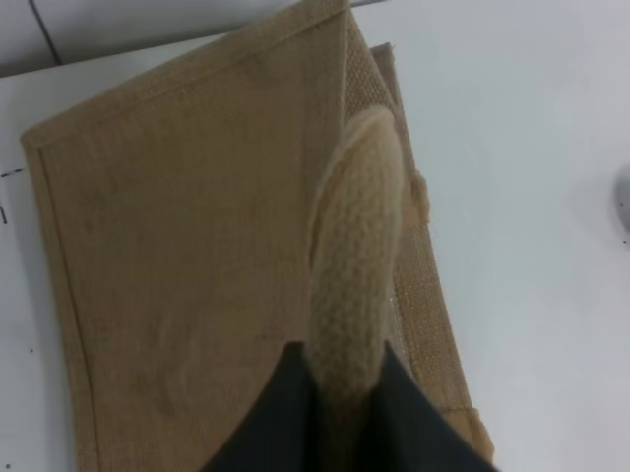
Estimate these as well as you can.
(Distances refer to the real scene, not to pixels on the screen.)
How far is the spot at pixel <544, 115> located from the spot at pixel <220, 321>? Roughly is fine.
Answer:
approximately 20 cm
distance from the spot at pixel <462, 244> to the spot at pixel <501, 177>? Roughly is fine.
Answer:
approximately 4 cm
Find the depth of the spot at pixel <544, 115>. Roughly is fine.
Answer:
approximately 33 cm
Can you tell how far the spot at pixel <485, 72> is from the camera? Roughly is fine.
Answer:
approximately 33 cm
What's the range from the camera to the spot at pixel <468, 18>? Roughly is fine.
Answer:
approximately 33 cm
